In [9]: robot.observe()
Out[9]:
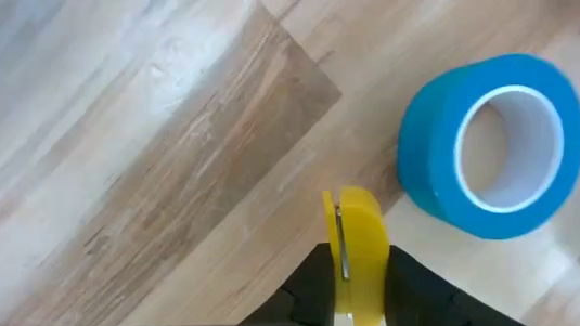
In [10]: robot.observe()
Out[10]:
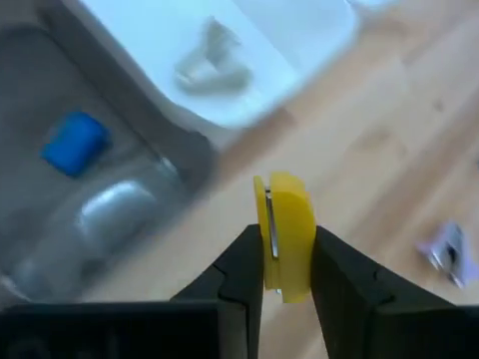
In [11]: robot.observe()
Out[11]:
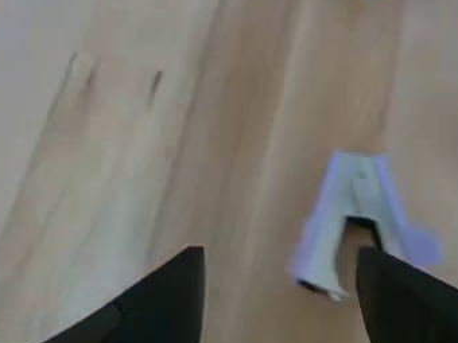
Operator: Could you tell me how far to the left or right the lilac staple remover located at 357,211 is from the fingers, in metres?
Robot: That's 0.03 m right.
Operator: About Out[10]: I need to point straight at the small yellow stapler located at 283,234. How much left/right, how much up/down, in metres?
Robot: Correction is 0.00 m left and 0.01 m up.
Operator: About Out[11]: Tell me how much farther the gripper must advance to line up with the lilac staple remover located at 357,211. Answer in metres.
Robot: 0.04 m along the approach axis.
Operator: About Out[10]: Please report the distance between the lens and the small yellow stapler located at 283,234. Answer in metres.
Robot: I'd estimate 0.09 m.
